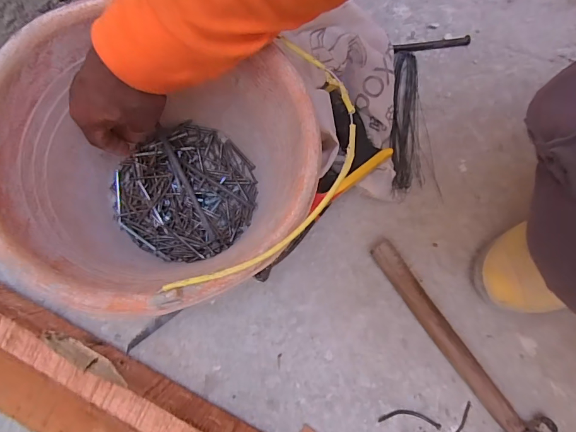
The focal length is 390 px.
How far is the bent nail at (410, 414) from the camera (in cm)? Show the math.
Endpoints: (378, 417), (441, 425)
True span ≈ 7.4 cm
Apparent span = √((441 - 378)² + (425 - 417)²) = 64 px
Depth = focal length × true span / apparent span = 390 × 7.4 / 64 = 45.1 cm
